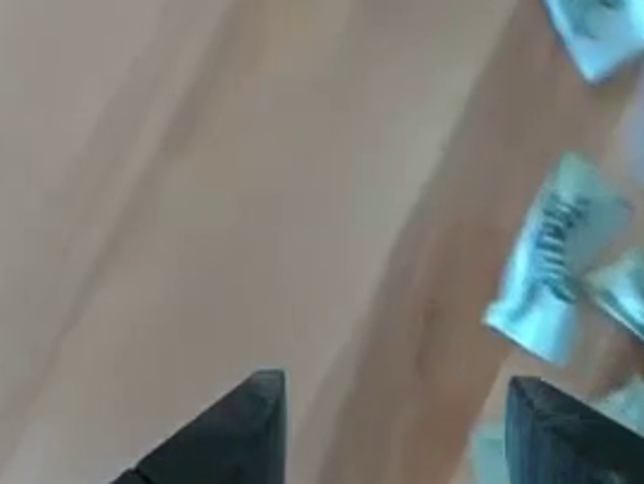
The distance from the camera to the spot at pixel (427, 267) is 22.0 cm.
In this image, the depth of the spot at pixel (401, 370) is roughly 21.4 cm.
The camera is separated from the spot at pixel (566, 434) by 8.8 cm.
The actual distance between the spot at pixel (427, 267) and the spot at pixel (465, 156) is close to 3.4 cm.
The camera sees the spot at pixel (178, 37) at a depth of 22.2 cm.
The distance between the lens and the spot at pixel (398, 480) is 21.0 cm.
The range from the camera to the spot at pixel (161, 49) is 22.1 cm.
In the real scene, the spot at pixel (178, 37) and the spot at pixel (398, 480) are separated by 13.8 cm, point to point.
